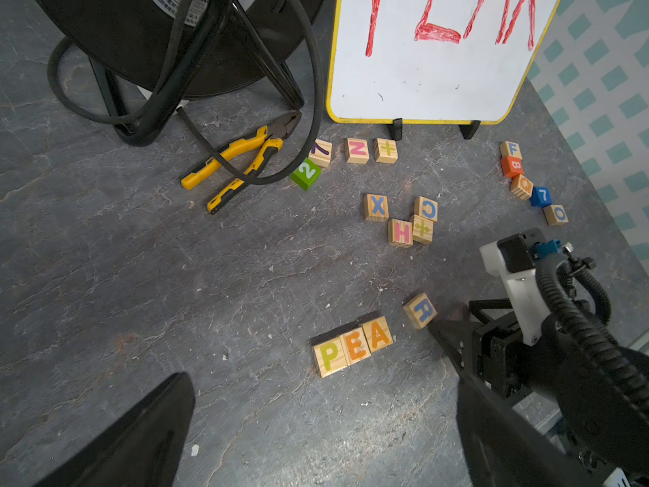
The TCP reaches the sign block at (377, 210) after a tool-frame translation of 0.071 metres right, 0.044 metres down and 0.269 metres forward.
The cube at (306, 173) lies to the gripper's left.
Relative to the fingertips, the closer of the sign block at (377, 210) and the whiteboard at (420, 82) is the sign block.
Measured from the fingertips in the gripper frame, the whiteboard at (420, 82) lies 0.137 metres right, 0.097 metres up and 0.368 metres forward.
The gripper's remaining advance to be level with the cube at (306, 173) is 0.275 metres.
